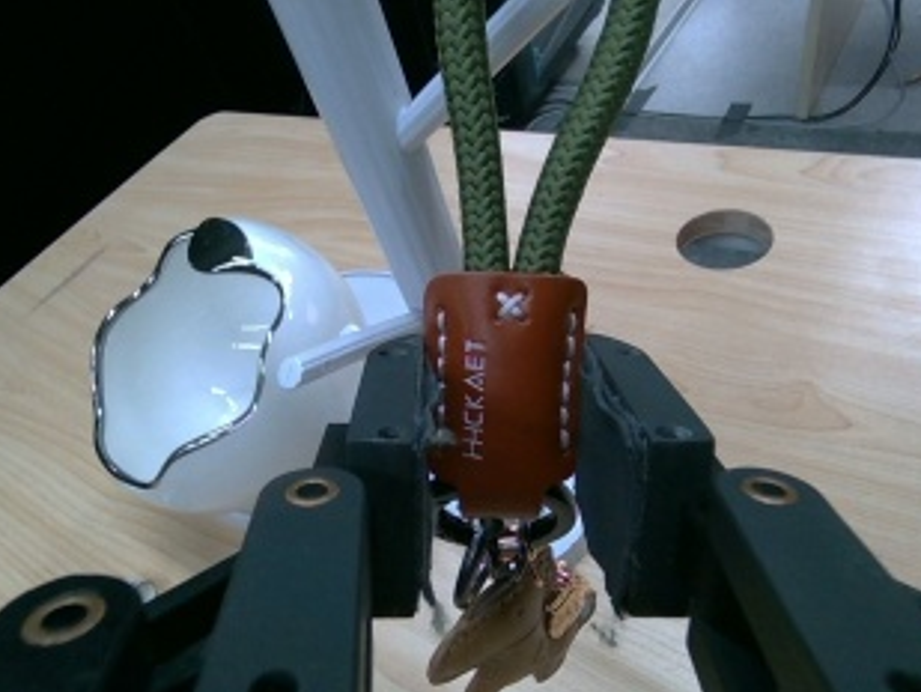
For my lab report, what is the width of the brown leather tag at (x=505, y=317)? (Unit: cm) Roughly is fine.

~2cm

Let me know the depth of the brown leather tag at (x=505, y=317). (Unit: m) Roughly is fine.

~0.09m

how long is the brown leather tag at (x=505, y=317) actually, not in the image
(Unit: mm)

~35mm

